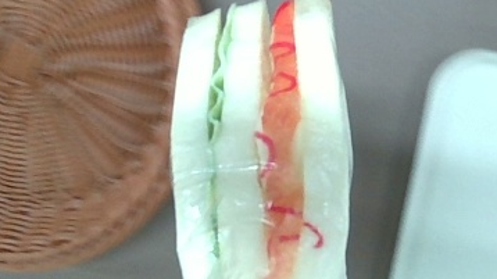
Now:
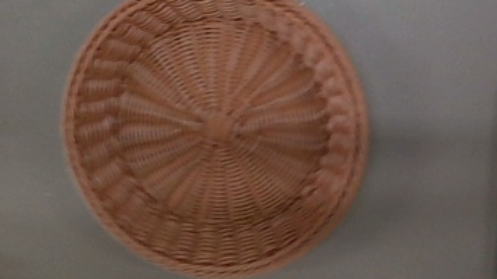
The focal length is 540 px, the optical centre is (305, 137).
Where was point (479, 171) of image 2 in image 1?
[374, 183]
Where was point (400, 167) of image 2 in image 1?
hidden
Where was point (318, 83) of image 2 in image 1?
[164, 23]
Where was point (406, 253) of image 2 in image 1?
hidden
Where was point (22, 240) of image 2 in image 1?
out of view
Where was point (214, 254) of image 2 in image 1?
out of view
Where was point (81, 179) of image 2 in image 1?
out of view
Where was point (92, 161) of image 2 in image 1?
out of view
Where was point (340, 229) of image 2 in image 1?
hidden
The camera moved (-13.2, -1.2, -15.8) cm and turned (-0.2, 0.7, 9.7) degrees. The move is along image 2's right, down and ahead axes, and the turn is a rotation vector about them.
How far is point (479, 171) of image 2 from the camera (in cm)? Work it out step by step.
Same point in image 1: (374, 183)
Lens distortion: small
Corrected for the turn = (374, 183) rotated by (0.2, -0.7, -9.7) degrees = (374, 169)
Parallax in x = 374 − 479 = -105 px
Pixels from centre = 374 − 305 = 69 px
Depth = (focal length × move right − pixels from centre × move ahead) / parallax = (540 × (-13.2) − 69 × (-15.8)) / (-105) = (-7128 − (-1090.2)) / (-105) = -6037.8 / (-105) = 57.5 cm
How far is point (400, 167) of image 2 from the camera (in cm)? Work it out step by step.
Same point in image 1: hidden, so can't triangulate
Depth ≈ 56.8 cm
